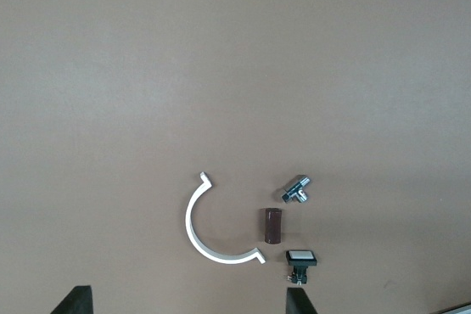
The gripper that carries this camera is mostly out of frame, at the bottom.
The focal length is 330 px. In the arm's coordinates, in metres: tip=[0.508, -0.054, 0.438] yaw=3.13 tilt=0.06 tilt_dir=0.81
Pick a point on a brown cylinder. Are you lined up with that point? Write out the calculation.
Brown cylinder: pixel (271, 235)
Where the gripper would land: (214, 184)
Error right in the picture ≈ 0.104 m
Error up in the picture ≈ -0.092 m
Picture right, in the arm's axes = (cos(yaw), sin(yaw)) = (cos(3.13), sin(3.13)) = (-1.000, 0.012)
Picture up, in the arm's axes = (-sin(yaw), cos(yaw)) = (-0.012, -1.000)
Move = error right × picture right + error up × picture up = 0.104 × (-1.000, 0.012) + (-0.092) × (-0.012, -1.000) = (-0.103, 0.093) m
Target = tip + move = (0.508, -0.054) + (-0.103, 0.093) = (0.405, 0.039) m
Distance to move = √((-0.103)² + 0.093²) = 0.139 m
Lined up (within 0.02 m)? 0.139 ≥ 0.02, so no
